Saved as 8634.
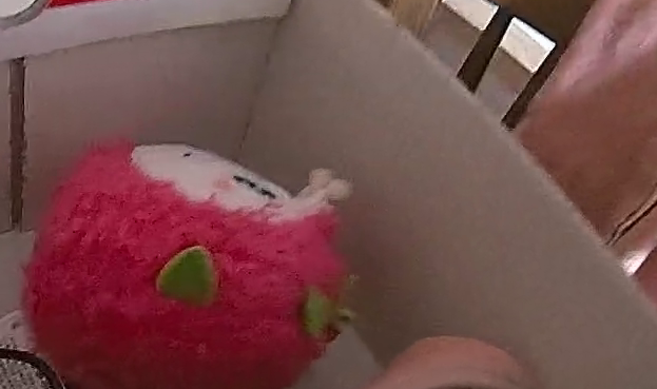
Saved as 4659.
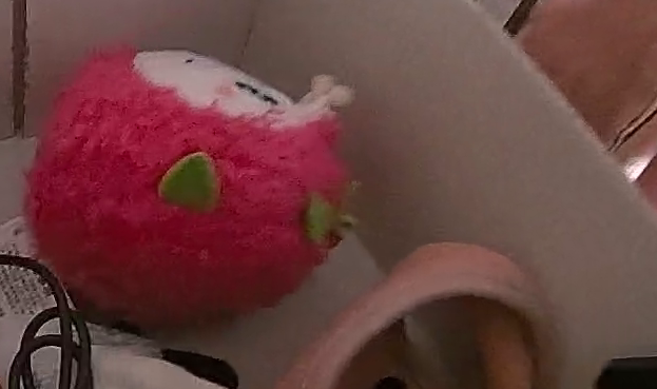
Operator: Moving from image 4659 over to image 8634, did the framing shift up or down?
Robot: Up
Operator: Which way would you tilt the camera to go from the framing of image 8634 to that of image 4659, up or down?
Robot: Down
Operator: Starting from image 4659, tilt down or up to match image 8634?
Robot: Up
